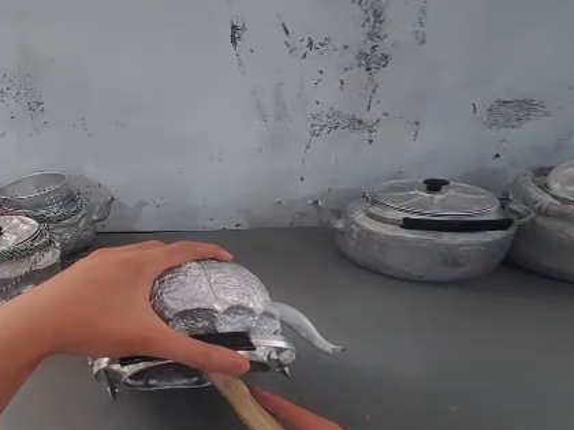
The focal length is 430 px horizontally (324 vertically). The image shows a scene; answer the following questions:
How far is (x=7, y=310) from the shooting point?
197 millimetres

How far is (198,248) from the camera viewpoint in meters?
0.308

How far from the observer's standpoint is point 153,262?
0.268 meters

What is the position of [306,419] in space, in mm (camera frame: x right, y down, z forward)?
(11, 154, 270)

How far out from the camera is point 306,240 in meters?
0.754

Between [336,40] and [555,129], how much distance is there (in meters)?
0.298

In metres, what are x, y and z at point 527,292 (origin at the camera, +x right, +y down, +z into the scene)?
(0.208, 0.100, 0.555)

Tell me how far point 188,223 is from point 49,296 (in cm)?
47.2

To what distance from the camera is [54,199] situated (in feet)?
1.627

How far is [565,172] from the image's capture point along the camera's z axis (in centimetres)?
60.9

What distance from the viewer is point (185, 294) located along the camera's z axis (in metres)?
0.281

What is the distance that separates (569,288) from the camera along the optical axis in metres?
0.574

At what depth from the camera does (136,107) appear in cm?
55.7

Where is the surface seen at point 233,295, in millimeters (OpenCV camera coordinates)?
(-32, 71, 300)
